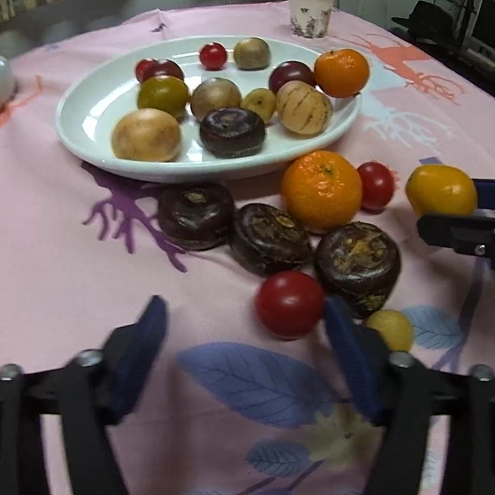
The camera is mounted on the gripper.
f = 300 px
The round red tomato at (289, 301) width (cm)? 2.8 centimeters
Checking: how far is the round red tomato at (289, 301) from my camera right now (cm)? 11.6 centimeters
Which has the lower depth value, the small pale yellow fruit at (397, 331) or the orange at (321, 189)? The small pale yellow fruit
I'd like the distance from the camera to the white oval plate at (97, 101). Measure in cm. 23.9 centimeters
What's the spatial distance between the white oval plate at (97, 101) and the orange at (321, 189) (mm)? 222 millimeters
